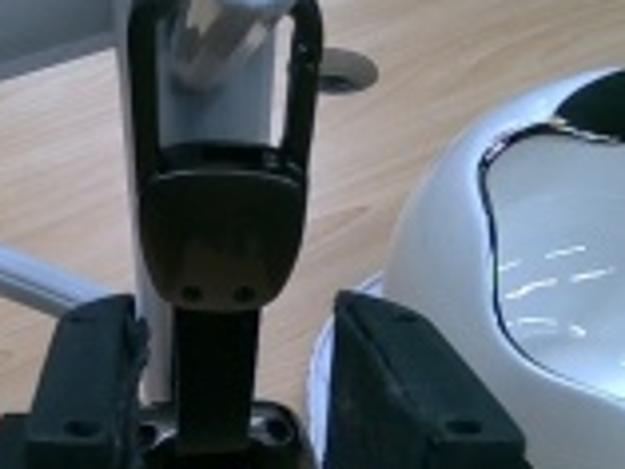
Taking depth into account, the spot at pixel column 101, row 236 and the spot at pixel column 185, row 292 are 0.29 metres apart.
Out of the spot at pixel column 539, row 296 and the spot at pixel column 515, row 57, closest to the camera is the spot at pixel column 539, row 296.
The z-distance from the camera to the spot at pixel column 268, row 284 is 0.09 metres.
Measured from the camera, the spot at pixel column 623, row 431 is 0.21 metres away.
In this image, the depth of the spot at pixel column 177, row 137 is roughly 0.09 metres.
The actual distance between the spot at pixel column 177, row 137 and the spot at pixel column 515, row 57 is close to 0.45 metres.
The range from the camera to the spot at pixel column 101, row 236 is 0.37 metres.
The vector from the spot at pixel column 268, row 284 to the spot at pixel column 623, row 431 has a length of 0.14 metres.
